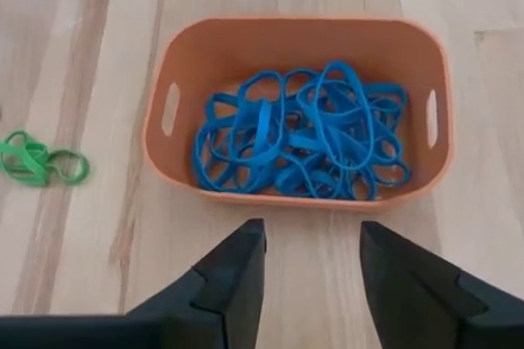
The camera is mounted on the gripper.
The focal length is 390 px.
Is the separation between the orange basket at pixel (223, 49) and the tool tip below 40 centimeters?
yes
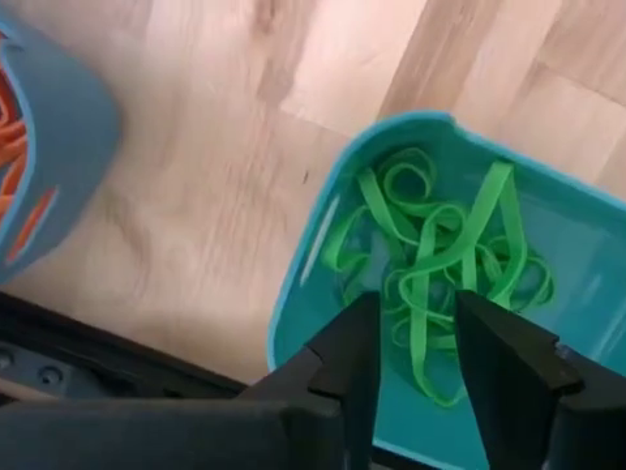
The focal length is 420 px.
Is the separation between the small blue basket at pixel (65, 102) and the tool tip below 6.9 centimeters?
no
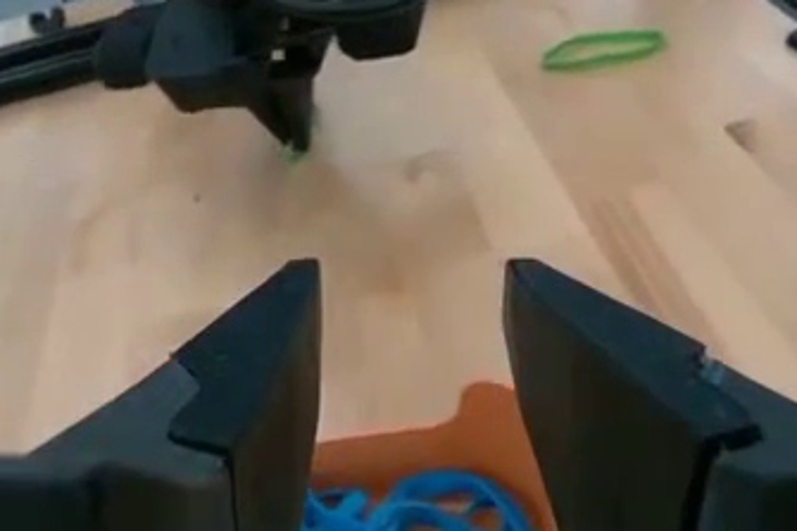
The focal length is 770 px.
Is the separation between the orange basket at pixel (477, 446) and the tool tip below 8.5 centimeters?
no
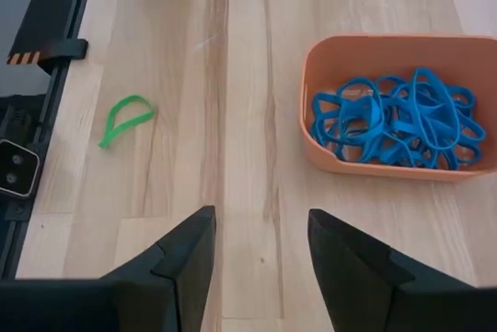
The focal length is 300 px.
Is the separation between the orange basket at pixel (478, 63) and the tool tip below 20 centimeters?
no
